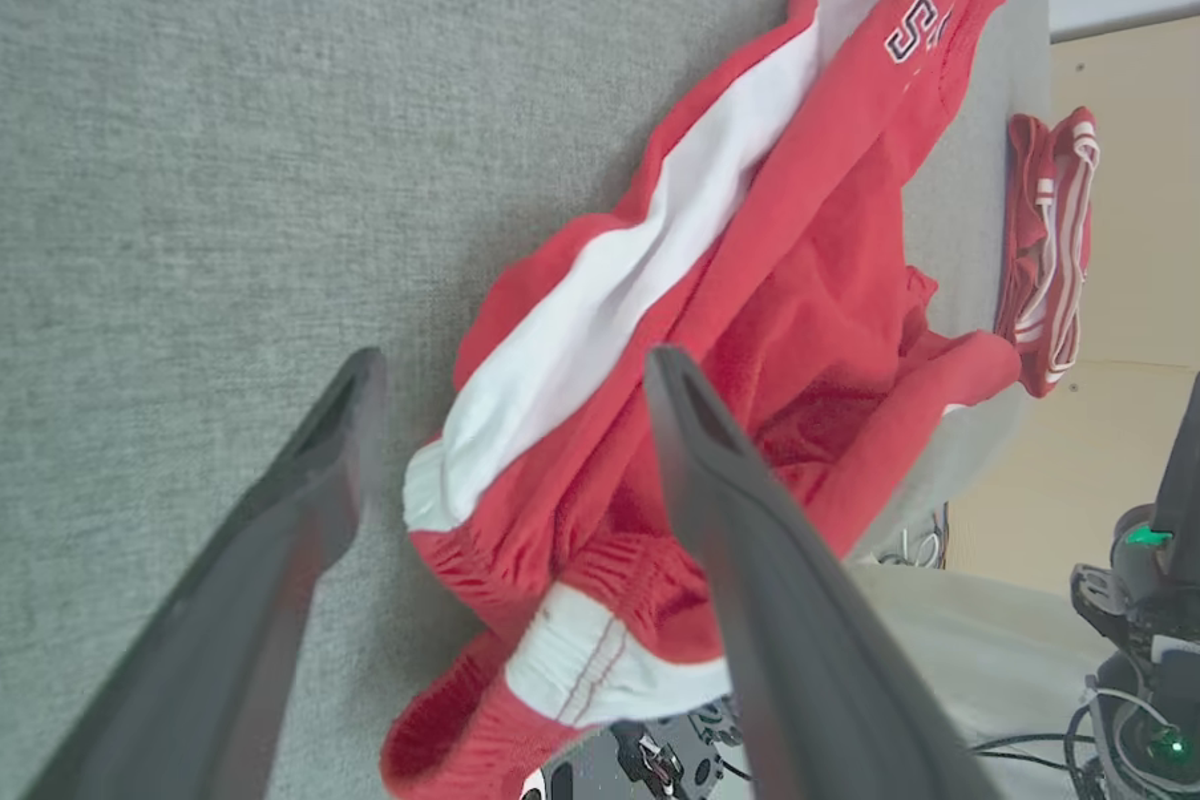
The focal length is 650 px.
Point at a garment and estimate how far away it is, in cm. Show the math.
Location: (1055, 157)
Edges: (1005, 248), (1088, 254)
Size in pixels = √((1088 − 1005)² + (254 − 248)²) = 83 px
True size ≈ 5.4 cm
Distance = focal length × true size / size in pixels = 650 × 5.4 / 83 = 42.3 cm
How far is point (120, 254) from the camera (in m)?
0.124
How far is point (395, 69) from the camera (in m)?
0.161
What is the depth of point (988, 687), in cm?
57.3
